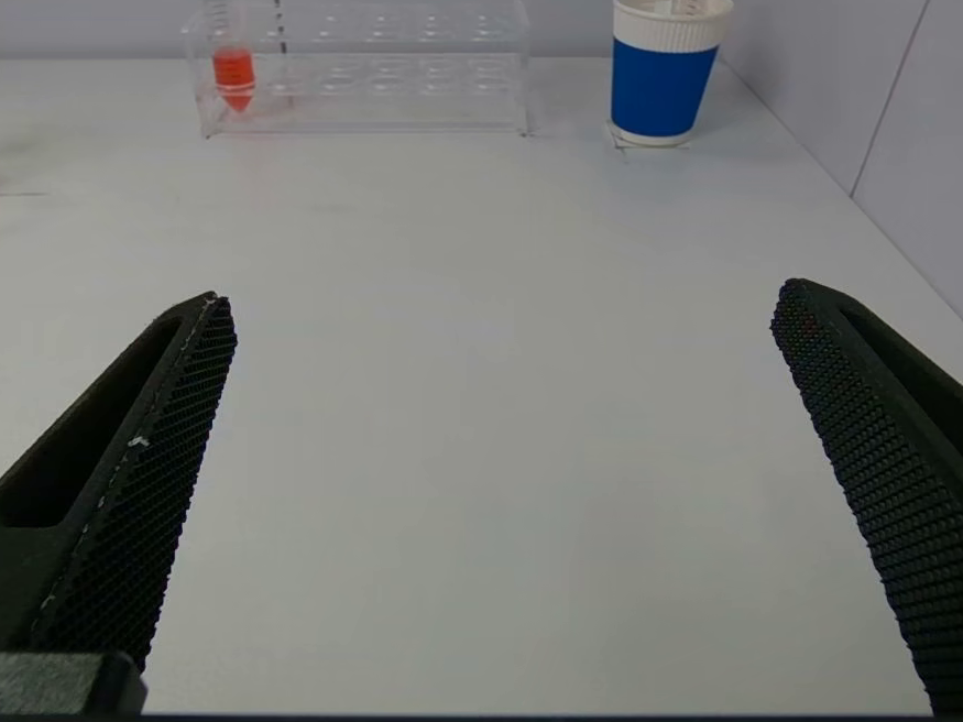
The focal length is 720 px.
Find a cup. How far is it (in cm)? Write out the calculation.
Pixel: (666, 41)
Opposite edges: (669, 145), (672, 12)
Apparent size = √((672 − 669)² + (145 − 12)²) = 133 px
Real size ≈ 8.9 cm
Depth = focal length × real size ÷ apparent size = 720 × 8.9 ÷ 133 = 48.2 cm
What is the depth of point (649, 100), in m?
0.479
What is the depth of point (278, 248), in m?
0.402
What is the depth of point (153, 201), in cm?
44.4
